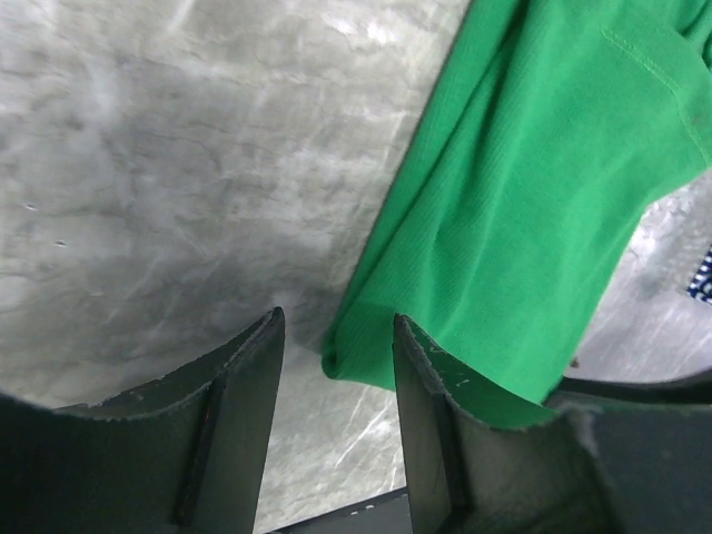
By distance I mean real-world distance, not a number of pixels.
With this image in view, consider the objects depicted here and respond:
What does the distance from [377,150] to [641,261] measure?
0.277 metres

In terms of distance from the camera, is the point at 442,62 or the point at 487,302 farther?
the point at 487,302

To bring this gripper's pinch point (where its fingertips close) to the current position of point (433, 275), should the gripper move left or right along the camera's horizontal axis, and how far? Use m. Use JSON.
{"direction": "right", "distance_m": 0.037}

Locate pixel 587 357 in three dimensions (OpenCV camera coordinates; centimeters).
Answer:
(18.4, 6.9, 34.0)

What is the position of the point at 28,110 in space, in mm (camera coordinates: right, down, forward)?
(-70, -34, 93)

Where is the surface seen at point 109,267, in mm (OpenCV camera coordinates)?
(-65, -1, 114)

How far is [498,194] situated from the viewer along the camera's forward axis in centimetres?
16.8

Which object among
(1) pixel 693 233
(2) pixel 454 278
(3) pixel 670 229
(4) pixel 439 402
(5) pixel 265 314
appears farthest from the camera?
(1) pixel 693 233

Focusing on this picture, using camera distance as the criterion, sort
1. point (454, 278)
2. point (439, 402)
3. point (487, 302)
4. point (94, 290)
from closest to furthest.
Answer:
point (439, 402) → point (94, 290) → point (454, 278) → point (487, 302)

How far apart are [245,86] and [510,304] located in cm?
15.2

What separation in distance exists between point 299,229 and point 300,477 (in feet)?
0.389

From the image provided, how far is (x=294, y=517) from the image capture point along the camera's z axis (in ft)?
0.668

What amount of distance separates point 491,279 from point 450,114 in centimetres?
7.8

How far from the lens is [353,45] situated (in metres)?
0.129

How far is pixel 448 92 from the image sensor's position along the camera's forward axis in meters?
0.149

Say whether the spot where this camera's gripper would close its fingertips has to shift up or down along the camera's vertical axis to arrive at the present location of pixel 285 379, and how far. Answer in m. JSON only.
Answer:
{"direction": "down", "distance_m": 0.024}

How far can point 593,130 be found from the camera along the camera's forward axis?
0.613 ft

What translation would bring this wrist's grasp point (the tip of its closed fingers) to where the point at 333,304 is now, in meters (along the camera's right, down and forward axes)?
(-0.002, -0.005, 0.016)

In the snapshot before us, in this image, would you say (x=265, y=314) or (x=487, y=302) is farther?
(x=487, y=302)

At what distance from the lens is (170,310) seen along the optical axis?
0.129m

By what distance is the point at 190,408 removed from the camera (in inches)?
2.73

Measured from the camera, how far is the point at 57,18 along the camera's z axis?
90 mm

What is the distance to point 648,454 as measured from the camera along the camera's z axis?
31mm

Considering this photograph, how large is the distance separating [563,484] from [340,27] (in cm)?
12.7

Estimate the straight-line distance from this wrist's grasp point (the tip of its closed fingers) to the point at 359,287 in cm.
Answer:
1.9

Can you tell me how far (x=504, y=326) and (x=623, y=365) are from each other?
266 mm

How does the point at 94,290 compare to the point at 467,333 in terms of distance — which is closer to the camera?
the point at 94,290
